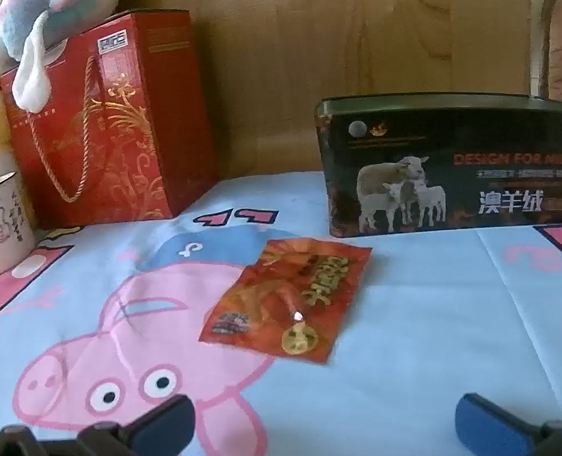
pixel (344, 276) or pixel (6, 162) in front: Pixel (344, 276).
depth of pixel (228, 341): 0.197m.
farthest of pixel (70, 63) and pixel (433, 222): Pixel (70, 63).
